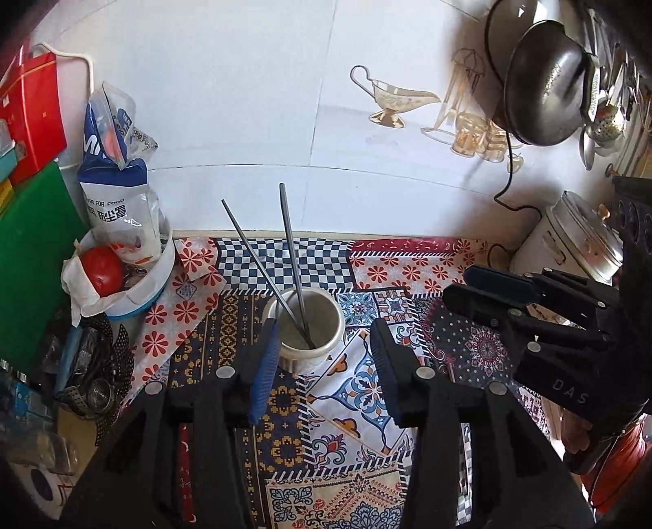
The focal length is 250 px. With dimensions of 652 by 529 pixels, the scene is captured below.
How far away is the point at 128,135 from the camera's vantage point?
0.572 ft

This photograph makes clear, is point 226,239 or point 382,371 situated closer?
point 382,371

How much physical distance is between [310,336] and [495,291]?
0.757ft

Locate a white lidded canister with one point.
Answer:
[571, 236]

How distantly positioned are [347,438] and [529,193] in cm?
59.7

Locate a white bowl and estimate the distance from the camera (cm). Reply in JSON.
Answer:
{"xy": [159, 280], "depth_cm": 28.5}

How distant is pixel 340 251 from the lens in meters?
0.47

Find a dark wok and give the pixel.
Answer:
(547, 81)

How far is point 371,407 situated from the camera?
0.974ft

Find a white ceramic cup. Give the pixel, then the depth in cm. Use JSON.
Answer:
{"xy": [327, 345], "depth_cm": 25.5}

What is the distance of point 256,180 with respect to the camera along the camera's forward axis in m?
0.35

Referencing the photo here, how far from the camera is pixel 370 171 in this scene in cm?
36.3

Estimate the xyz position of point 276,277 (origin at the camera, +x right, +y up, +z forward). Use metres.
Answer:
(-0.085, -0.026, 0.417)

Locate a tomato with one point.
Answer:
(103, 271)

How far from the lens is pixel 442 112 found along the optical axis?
0.945 feet

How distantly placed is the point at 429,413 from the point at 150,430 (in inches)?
3.26

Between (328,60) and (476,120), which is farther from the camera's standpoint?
(476,120)

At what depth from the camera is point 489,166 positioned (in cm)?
36.1

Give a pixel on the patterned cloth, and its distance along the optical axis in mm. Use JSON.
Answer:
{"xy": [351, 407], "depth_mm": 294}

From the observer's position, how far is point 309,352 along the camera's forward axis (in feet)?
0.81

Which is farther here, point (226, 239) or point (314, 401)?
point (226, 239)

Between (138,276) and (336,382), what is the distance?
31.7 centimetres

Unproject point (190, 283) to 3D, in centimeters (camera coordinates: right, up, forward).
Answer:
(-22.5, -3.6, 37.0)
